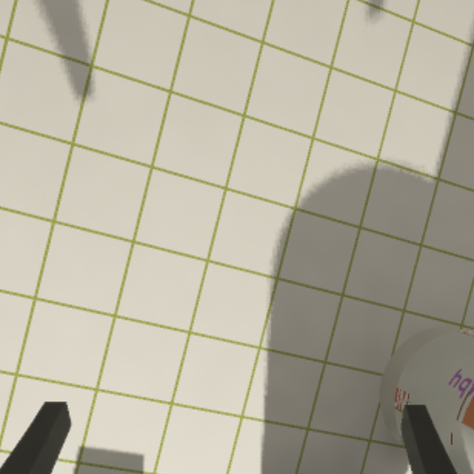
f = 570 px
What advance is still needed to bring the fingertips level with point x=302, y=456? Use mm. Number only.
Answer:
61
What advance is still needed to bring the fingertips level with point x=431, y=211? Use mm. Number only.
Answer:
118
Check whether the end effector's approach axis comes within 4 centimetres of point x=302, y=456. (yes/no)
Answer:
no
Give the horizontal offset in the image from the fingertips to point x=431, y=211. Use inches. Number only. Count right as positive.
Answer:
+3.0
